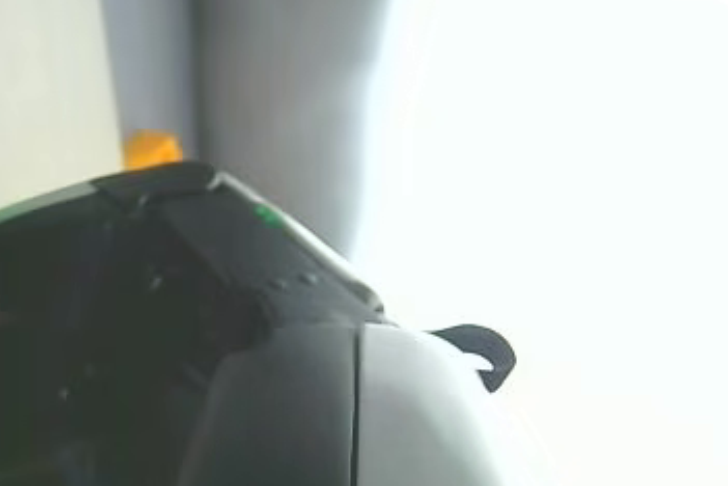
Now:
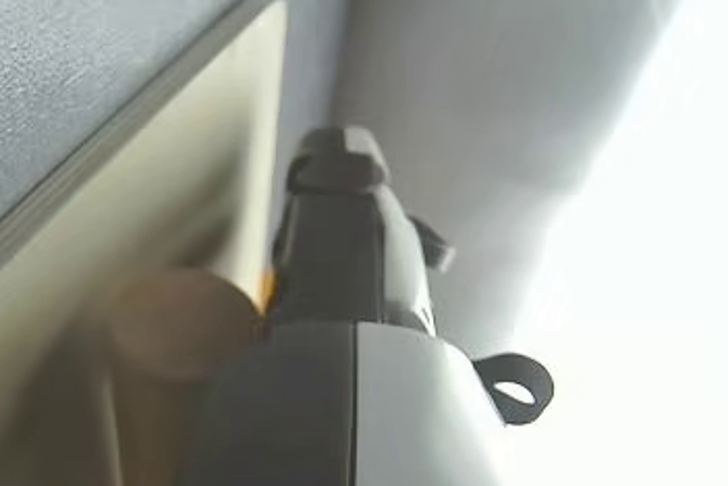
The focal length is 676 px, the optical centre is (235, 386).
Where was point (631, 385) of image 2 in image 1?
[469, 266]
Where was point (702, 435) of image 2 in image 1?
[536, 310]
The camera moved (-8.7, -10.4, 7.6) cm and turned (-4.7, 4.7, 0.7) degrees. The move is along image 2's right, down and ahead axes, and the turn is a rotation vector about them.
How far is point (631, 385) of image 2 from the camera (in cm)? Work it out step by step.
In image 1: (469, 266)
Lens distortion: small
Without the rotation = (469, 266) rotated by (4.7, -4.7, -0.7) degrees = (410, 209)
Disparity in x = 410 - 631 = -221 px
Pixels from centre = 410 - 235 = 175 px
Depth = (focal length × move right - pixels from centre × move ahead) / disparity = (676 × (-8.7) - 175 × 7.6) / (-221) = (-5881.2 - 1330) / (-221) = -7211.2 / (-221) = 32.6 cm
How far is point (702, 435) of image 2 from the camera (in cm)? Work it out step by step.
In image 1: (536, 310)
Lens distortion: too large to triangulate
Depth ≈ 33.0 cm
